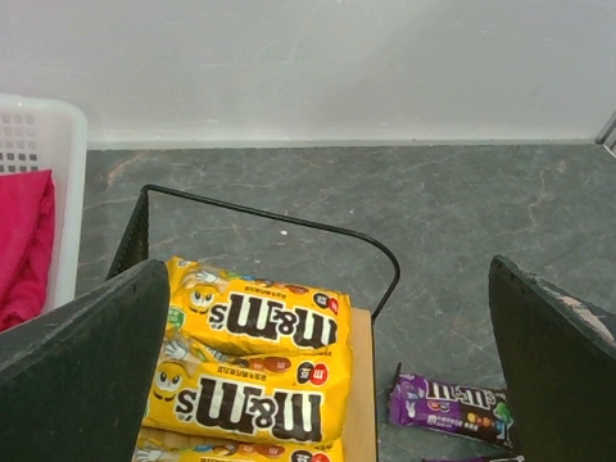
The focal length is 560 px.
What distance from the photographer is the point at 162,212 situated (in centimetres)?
62.3

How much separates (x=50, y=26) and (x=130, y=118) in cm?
14.1

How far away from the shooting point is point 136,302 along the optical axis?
126 mm

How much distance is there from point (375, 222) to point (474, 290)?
143 mm

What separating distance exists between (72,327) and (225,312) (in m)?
0.24

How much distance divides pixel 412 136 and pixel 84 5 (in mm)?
480

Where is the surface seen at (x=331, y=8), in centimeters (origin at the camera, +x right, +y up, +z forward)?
(2.8, 26.6, 64.7)

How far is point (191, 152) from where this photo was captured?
0.70 meters

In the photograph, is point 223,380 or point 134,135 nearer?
point 223,380

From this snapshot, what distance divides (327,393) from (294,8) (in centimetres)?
47.7

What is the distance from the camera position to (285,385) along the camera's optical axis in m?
0.30

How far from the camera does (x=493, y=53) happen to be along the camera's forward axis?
76.3 cm

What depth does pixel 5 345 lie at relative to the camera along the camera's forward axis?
92 millimetres

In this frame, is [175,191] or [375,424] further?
[175,191]

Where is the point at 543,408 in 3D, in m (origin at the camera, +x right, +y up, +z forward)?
(0.047, -0.035, 0.109)

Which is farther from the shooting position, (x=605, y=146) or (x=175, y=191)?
(x=605, y=146)

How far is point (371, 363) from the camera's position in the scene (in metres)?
0.36

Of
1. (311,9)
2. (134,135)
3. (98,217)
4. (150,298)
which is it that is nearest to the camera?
(150,298)

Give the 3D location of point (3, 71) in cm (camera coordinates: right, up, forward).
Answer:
(-32.8, 17.3, 60.1)

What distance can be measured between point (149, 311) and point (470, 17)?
69.4 cm

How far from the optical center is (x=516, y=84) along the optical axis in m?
0.82

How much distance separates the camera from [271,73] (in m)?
0.69

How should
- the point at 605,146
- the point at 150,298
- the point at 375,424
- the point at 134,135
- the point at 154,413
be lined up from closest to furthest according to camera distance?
1. the point at 150,298
2. the point at 154,413
3. the point at 375,424
4. the point at 134,135
5. the point at 605,146
